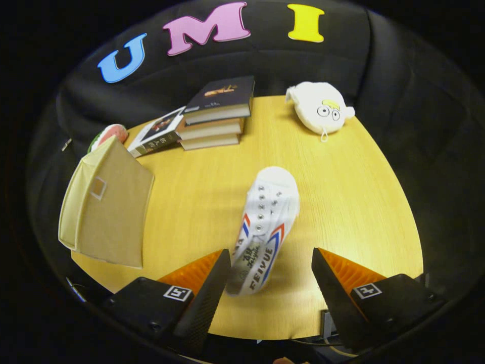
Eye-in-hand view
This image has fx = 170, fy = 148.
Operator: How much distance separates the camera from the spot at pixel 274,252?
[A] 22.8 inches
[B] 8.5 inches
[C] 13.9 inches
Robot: B
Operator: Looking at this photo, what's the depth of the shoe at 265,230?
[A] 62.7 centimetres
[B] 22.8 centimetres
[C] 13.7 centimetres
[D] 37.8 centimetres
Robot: B
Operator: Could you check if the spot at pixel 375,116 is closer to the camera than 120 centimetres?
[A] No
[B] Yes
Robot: B
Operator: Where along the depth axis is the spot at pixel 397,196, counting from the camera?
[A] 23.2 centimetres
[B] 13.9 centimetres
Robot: A
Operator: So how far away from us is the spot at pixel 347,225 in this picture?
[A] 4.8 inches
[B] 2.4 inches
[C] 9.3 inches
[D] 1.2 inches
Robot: C
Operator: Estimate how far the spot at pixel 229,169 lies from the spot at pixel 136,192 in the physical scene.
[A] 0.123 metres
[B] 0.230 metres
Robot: B
